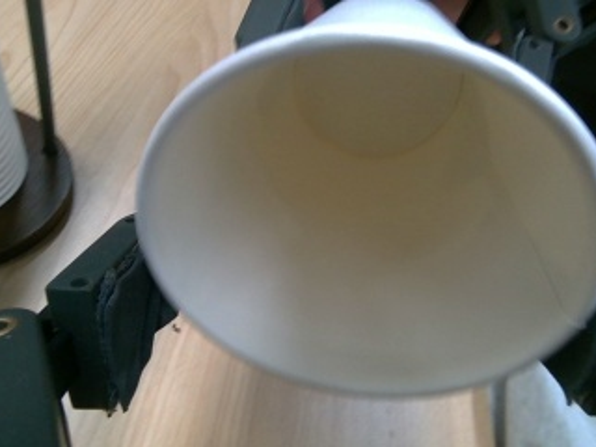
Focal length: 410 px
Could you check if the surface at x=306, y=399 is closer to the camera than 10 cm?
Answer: no
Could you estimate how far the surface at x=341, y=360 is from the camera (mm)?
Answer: approx. 83 mm
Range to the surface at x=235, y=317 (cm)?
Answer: approx. 8.0 cm
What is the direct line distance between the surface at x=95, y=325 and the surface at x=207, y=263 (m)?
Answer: approx. 0.022 m
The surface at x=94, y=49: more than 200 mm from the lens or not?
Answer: yes
